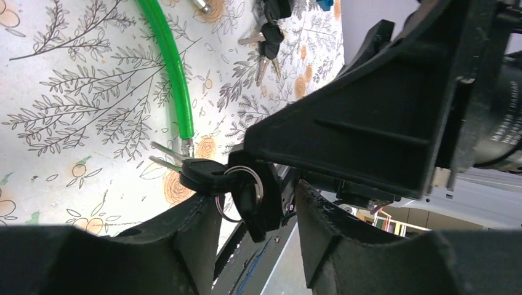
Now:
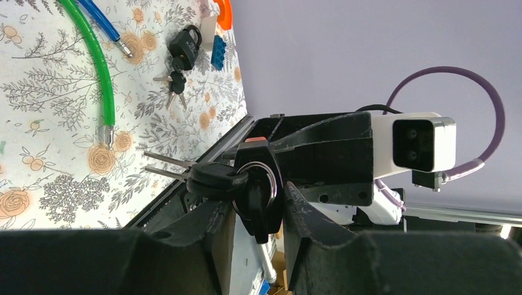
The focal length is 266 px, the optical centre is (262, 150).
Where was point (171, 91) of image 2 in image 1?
[262, 56]
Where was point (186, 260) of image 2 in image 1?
on the gripper
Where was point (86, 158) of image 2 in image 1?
[161, 191]
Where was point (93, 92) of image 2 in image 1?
[157, 87]
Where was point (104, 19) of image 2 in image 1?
out of view
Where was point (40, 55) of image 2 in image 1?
[62, 41]
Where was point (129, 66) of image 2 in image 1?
[205, 28]
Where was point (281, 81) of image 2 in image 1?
[401, 14]
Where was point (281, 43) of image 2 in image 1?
out of view
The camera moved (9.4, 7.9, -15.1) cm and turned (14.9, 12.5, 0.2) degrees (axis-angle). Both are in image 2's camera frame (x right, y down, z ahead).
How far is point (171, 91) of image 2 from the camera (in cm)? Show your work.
Same point in image 1: (262, 56)
Lens distortion: small
Without the rotation = (262, 56) rotated by (-14.9, -12.5, -0.2) degrees = (204, 128)
Disparity in y = 128 - 91 = 37 px
Pixels from centre = 128 - 150 = -22 px
Depth = (focal length * move down - pixels from centre * move ahead) / disparity = (266 * 7.9 - (-22) * (-15.1)) / 37 = (2101.4 - 332.2) / 37 = 1769.2 / 37 = 47.8 cm
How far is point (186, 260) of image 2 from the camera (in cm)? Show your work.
Same point in image 1: it moves with the camera, so can't triangulate
Depth by eye ≈ 4.9 cm
